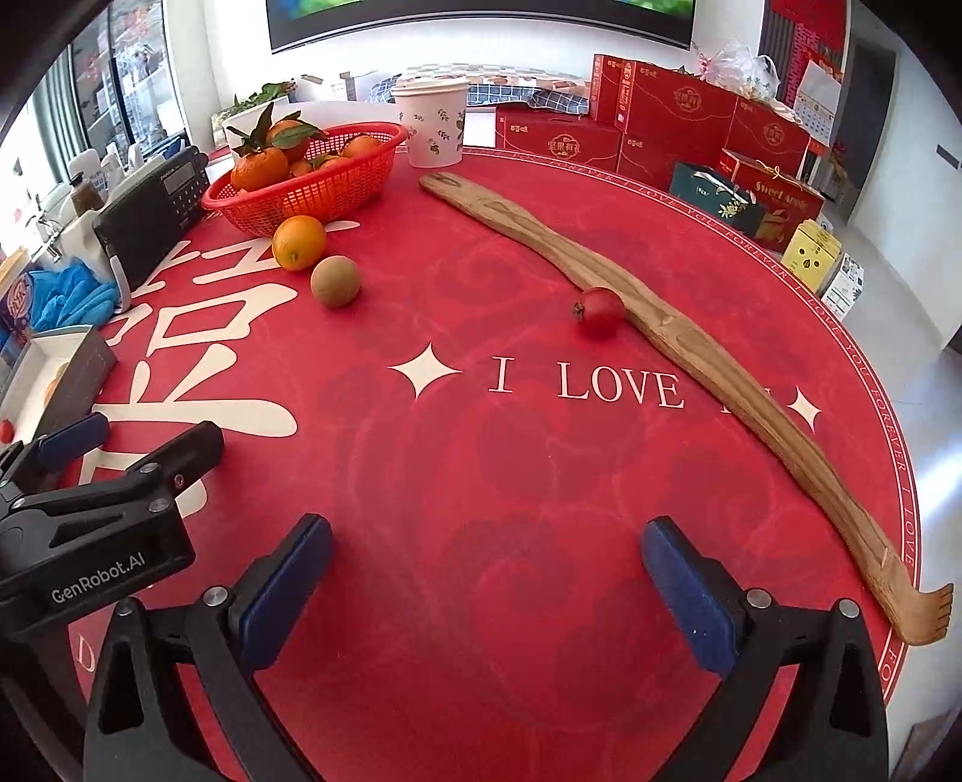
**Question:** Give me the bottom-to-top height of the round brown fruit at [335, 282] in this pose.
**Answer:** approx. 2.4 cm

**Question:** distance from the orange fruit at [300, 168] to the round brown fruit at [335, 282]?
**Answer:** approx. 15.5 cm

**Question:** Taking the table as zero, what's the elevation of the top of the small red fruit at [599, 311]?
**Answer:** approx. 1.9 cm

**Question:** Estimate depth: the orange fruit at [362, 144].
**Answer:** approx. 22.4 cm

